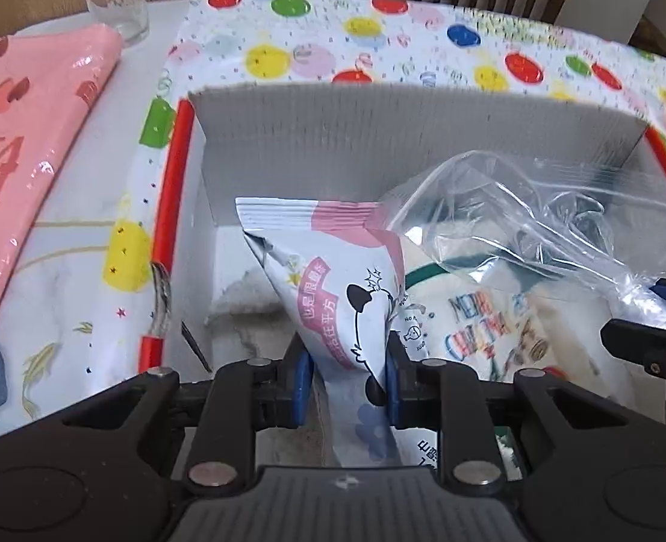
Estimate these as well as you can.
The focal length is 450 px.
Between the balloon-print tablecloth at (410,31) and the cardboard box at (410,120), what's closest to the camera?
The nearer one is the cardboard box.
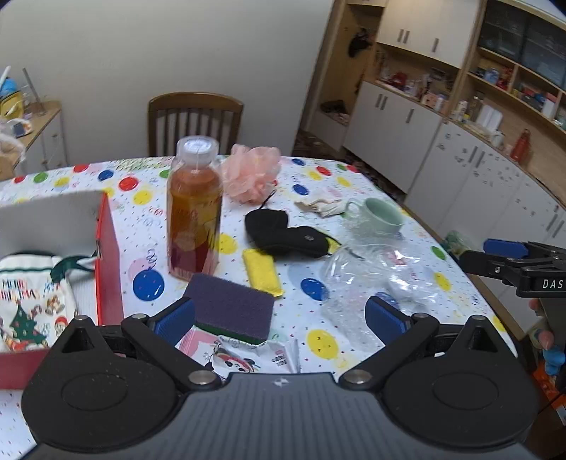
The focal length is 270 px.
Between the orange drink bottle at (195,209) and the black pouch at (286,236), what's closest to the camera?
The nearer one is the orange drink bottle.
